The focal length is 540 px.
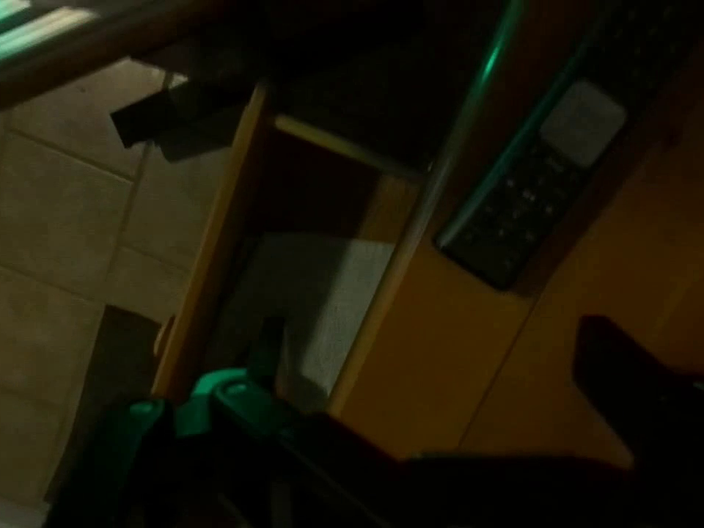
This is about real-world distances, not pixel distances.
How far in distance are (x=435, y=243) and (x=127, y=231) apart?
3.522 feet

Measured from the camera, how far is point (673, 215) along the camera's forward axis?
1.053 ft

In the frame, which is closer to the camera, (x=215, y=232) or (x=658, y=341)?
(x=658, y=341)

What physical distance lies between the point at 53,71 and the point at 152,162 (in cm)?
79.2

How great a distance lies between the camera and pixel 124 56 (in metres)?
0.457

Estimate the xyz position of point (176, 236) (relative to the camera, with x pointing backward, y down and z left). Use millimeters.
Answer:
(-1218, -63, 403)

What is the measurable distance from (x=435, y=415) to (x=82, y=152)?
110.7cm

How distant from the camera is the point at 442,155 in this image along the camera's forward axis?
0.322 meters

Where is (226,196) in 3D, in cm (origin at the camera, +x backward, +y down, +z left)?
(-43.9, -5.6, 10.3)

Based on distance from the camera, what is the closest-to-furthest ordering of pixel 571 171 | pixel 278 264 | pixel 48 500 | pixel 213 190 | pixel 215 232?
pixel 571 171 < pixel 215 232 < pixel 278 264 < pixel 213 190 < pixel 48 500

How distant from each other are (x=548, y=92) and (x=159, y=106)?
35.16 inches

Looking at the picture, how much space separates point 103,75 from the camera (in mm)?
1135

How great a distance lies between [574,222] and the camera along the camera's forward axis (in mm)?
324

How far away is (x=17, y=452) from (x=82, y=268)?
1.919ft

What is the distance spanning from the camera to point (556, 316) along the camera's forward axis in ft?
1.112

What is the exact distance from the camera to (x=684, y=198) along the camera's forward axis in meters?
0.318

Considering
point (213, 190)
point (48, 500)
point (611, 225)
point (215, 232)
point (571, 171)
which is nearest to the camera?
point (571, 171)

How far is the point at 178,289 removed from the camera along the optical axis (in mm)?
1252

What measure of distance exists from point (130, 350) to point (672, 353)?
4.014 ft

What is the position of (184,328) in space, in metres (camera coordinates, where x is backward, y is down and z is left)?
(-0.467, 0.057, 0.147)

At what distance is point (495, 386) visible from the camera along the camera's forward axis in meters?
0.351

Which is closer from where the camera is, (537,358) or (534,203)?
(534,203)
